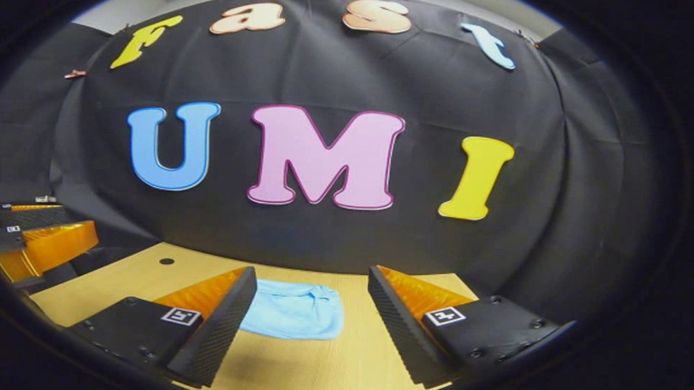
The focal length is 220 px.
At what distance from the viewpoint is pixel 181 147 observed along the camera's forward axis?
49.7 centimetres

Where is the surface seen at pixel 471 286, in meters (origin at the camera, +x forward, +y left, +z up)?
(0.727, -0.575, -0.448)

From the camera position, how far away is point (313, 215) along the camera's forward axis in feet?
1.95

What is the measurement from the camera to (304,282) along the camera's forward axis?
0.64m

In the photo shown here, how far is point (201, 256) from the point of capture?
2.073ft

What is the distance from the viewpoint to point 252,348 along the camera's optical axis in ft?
1.04

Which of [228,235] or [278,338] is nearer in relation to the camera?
[278,338]

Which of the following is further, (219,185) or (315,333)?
(219,185)

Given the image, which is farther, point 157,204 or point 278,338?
point 157,204

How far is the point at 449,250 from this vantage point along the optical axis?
2.237ft

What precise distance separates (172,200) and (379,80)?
0.76 m

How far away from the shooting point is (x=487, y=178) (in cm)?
58.6

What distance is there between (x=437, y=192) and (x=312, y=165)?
370 millimetres

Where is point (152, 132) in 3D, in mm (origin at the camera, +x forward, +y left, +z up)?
(423, 582, 225)

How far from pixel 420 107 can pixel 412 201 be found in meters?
0.30

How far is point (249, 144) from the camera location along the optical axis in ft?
1.73

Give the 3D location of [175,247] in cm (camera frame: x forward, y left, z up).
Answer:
(62.6, 66.4, -24.9)

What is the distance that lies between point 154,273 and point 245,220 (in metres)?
0.42

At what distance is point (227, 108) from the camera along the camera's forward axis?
0.49 m

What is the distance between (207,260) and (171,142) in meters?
0.48

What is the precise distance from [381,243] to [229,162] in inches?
20.52
